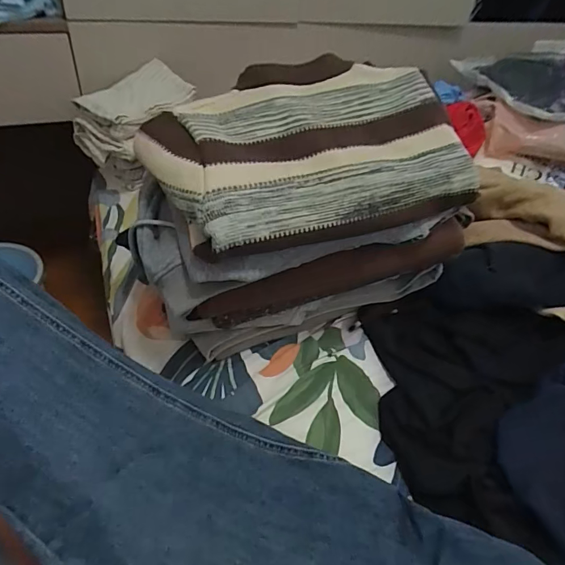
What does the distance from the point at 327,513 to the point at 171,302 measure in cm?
29.4

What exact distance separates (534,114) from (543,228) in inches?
11.36

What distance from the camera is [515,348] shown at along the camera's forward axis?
678 millimetres

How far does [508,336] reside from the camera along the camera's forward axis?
0.69m

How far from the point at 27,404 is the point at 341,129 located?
461mm

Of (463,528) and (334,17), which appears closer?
(463,528)

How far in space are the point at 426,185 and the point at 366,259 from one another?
0.382 feet

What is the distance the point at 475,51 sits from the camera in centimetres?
124.7

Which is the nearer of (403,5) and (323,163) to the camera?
(323,163)

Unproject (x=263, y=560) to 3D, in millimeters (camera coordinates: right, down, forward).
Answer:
(-18, 270, 422)

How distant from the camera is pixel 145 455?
1.367 ft

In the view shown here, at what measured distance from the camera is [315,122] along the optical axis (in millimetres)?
565

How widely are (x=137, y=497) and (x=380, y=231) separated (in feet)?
1.29

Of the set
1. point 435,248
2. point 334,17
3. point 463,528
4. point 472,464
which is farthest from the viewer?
point 334,17

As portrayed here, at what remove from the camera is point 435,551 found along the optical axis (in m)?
0.45

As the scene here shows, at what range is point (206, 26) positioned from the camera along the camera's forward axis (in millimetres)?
941

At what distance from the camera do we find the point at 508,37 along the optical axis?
123.0cm

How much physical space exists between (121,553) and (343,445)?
308 mm

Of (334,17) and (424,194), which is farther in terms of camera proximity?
(334,17)

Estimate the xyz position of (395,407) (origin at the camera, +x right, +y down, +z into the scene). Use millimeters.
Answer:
(158, 175, 609)

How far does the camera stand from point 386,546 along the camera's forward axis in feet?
1.51

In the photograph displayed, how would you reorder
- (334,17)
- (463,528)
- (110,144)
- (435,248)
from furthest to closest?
(334,17) > (110,144) > (435,248) > (463,528)

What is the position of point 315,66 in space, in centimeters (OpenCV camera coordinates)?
(4.6, -29.7, 59.9)
